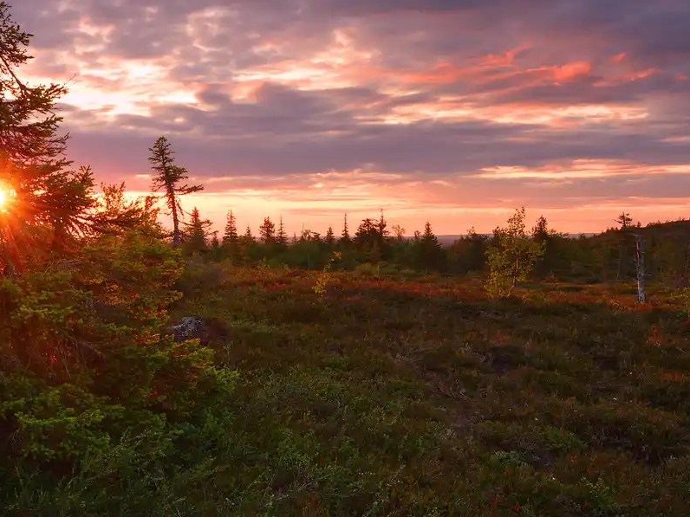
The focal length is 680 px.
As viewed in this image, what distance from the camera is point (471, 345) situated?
1016 inches

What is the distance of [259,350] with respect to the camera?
22160 millimetres

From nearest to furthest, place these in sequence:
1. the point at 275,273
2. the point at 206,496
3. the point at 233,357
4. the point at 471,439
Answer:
the point at 206,496, the point at 471,439, the point at 233,357, the point at 275,273

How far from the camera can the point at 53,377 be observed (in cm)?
1170

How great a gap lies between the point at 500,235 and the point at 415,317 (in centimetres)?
1197

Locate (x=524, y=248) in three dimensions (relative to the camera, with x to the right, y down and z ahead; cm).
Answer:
(869, -84, 3875)

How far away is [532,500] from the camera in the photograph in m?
14.7

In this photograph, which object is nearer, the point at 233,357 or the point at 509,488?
the point at 509,488

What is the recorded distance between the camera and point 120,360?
1295 centimetres

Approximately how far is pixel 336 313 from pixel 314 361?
6.67 m

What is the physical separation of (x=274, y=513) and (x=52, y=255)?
601 centimetres

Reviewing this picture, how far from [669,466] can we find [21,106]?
15376 millimetres

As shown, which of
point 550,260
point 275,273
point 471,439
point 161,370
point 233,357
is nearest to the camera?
point 161,370

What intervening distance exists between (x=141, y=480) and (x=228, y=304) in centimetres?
1746

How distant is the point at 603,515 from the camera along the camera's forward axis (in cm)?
1455

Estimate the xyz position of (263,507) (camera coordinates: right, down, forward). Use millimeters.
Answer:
(-1439, 3882, 11646)

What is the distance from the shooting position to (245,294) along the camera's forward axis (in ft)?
103

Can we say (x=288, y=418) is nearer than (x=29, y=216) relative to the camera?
No

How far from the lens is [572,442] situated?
59.1 feet

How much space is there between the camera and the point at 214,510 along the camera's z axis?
1113 centimetres

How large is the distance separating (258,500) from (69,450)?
3131mm

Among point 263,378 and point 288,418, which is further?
point 263,378

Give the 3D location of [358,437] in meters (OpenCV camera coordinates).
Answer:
(0.06, 3.75, 16.05)
